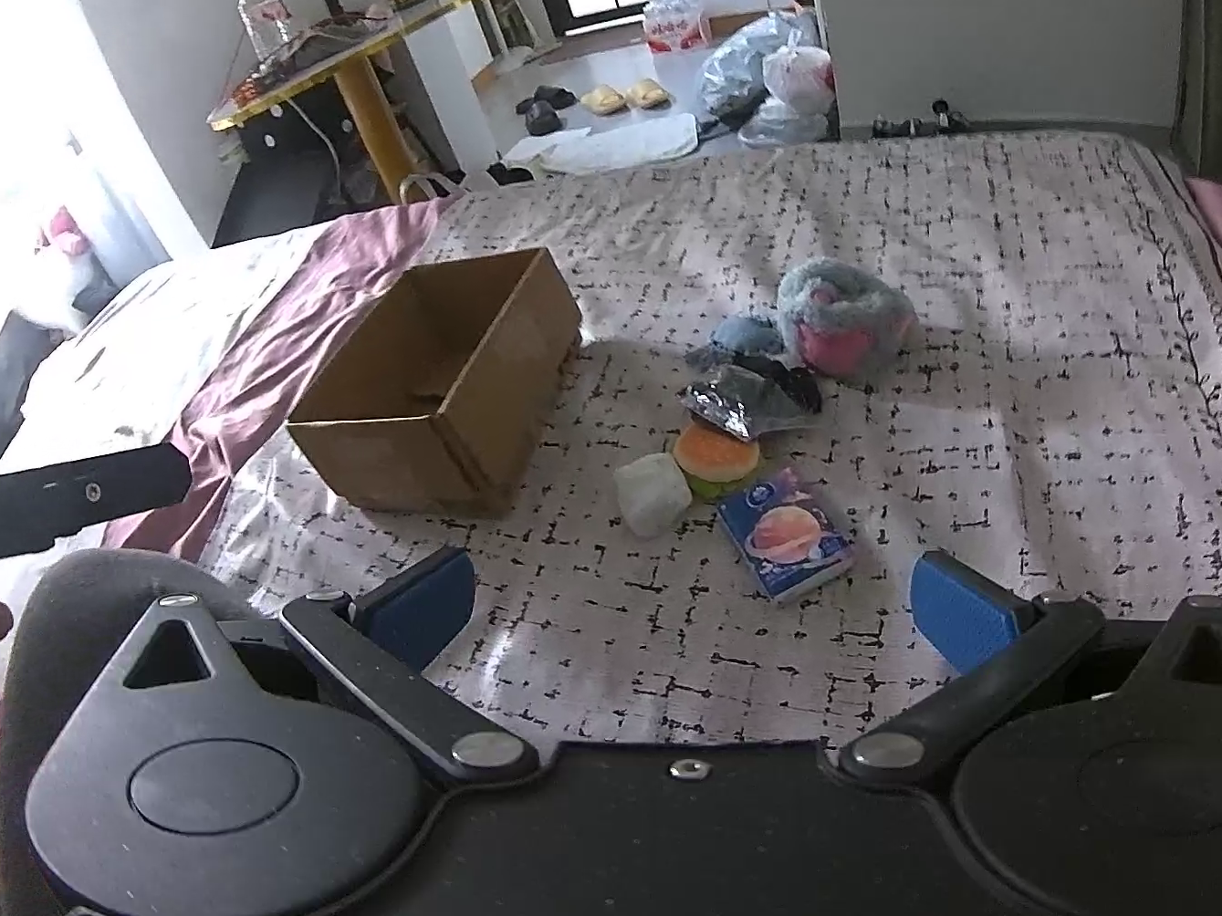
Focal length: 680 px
[request] Jaw opening for the fluffy plush toy at <845, 321>? Measure in cm.
[reply] 9.1
[request] Estimate depth: the fluffy plush toy at <845, 321>. Measure in cm.
[reply] 42.6
[request] From this vantage point, how far off is the patterned bedspread at <1093, 420>? Measure in cm.
[reply] 38.0
